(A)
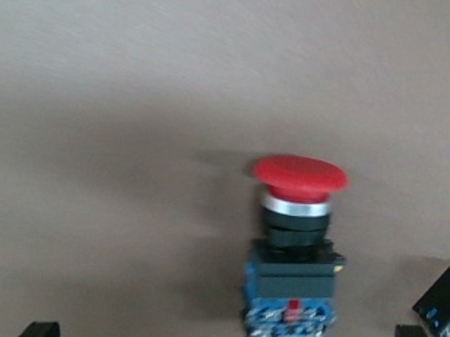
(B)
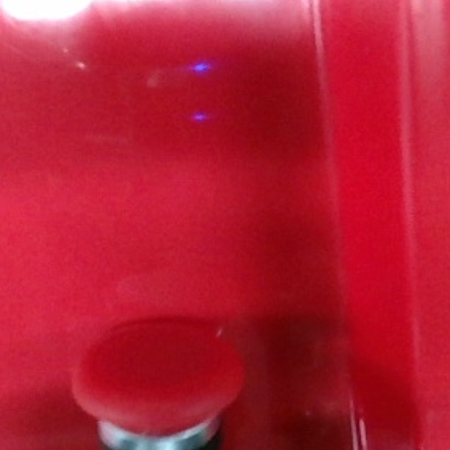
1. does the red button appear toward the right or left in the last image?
left
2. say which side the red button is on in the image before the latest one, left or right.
right
